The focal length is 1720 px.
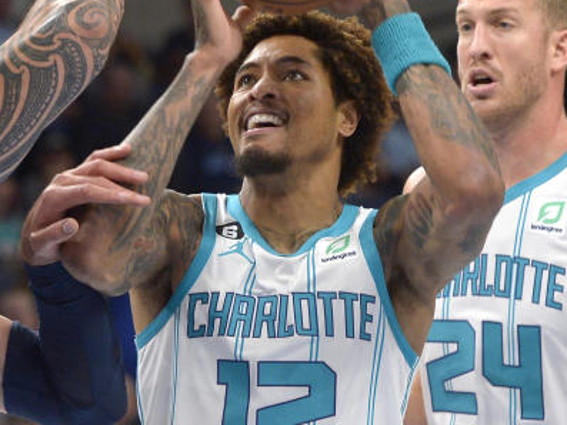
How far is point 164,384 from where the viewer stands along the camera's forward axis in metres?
4.29

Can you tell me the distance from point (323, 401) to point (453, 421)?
26.1 inches

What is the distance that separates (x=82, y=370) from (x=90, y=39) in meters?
0.94

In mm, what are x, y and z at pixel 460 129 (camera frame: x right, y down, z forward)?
(425, -200, 4147)

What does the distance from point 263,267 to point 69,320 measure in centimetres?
51

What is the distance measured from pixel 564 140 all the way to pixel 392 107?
523 mm

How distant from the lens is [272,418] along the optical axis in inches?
165

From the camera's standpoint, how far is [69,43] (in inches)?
147

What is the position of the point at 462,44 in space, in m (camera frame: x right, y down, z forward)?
(0.53, -0.50, 5.16)

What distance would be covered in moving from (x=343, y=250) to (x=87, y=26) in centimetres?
97

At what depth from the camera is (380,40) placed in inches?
169

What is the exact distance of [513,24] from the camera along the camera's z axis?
5078mm

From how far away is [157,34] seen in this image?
17.6 m

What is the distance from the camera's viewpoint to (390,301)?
14.2 ft

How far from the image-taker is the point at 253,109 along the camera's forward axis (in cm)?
453

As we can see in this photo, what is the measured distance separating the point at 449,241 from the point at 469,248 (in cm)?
5

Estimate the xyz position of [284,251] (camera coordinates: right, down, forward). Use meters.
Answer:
(0.00, 0.10, 4.42)

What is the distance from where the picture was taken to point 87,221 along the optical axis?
412 cm
